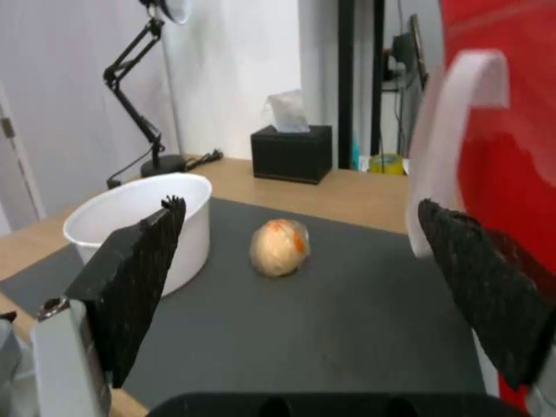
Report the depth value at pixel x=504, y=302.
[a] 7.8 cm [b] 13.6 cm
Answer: [a] 7.8 cm
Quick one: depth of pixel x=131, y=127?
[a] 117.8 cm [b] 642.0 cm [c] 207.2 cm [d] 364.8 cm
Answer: [a] 117.8 cm
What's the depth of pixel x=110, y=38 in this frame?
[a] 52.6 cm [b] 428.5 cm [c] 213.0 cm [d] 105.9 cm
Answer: [d] 105.9 cm
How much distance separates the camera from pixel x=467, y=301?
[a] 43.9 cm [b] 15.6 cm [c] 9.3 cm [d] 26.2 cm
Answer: [c] 9.3 cm
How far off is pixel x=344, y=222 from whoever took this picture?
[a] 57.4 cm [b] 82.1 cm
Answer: [a] 57.4 cm
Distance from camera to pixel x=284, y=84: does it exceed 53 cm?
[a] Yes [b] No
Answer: [a] Yes
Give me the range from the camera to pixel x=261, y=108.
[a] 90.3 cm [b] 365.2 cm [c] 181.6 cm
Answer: [a] 90.3 cm
